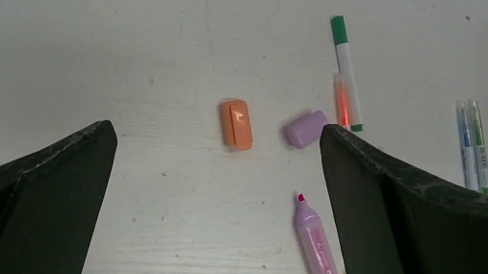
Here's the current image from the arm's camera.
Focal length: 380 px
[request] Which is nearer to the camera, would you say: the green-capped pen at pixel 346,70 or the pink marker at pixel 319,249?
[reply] the pink marker
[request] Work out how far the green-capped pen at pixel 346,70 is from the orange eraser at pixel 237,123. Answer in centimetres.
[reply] 13.9 centimetres
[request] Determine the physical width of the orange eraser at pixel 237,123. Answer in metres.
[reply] 0.025 metres
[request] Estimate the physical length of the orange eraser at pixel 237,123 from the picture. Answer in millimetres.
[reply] 46 millimetres
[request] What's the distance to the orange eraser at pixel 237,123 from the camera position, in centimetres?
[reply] 33.5 centimetres
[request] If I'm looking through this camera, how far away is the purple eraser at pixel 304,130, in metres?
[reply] 0.353 metres
